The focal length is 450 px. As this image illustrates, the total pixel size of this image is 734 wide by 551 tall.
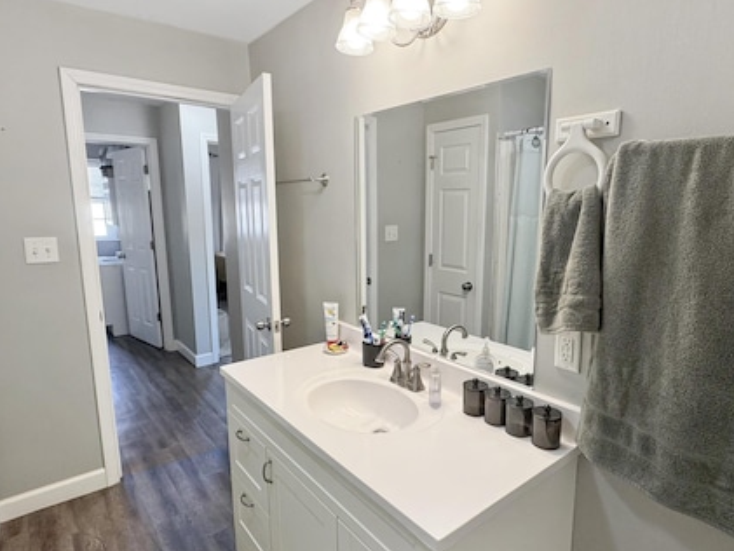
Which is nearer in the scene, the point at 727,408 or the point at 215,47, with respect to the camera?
the point at 727,408

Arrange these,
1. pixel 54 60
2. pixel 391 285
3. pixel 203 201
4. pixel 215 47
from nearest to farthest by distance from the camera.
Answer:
pixel 391 285 < pixel 54 60 < pixel 215 47 < pixel 203 201

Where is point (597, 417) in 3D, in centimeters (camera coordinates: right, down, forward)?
(54, 33, 100)

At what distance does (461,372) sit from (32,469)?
2.12 meters

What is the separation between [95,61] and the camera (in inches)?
86.8

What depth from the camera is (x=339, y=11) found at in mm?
1871

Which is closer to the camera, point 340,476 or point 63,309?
point 340,476

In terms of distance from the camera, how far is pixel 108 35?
2.22m

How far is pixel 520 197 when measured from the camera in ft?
4.26

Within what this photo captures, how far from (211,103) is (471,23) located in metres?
1.69

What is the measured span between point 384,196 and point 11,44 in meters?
1.73

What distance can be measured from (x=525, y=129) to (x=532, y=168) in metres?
0.11

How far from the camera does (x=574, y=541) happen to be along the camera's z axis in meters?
1.19

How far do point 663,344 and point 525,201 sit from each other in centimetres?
56

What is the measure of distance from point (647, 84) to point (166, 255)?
424 centimetres

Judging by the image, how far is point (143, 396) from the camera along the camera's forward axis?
11.4 ft

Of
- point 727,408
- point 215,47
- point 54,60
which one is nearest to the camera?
point 727,408

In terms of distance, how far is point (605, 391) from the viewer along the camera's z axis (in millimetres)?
978

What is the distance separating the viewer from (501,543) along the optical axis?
98 cm

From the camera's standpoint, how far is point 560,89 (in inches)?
44.1

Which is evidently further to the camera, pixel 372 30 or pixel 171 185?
pixel 171 185

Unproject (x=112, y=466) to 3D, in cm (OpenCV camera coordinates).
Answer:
(-130, 99, 241)

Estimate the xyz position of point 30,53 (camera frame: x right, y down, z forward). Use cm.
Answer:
(-144, -96, 207)
